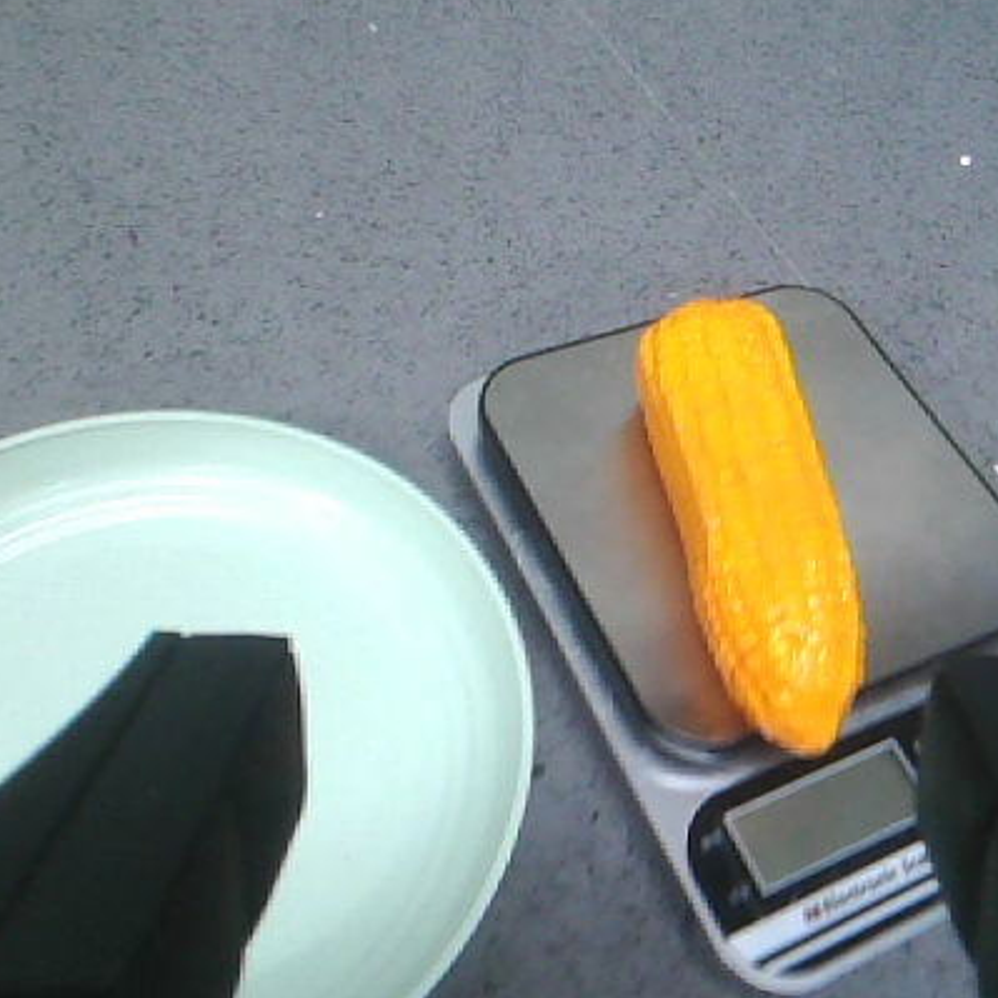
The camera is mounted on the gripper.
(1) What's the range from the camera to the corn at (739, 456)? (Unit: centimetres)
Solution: It's about 32.1 centimetres away.
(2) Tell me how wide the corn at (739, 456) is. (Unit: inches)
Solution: 1.7 inches wide.
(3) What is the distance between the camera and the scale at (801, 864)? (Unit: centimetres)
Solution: 30.5 centimetres, roughly.
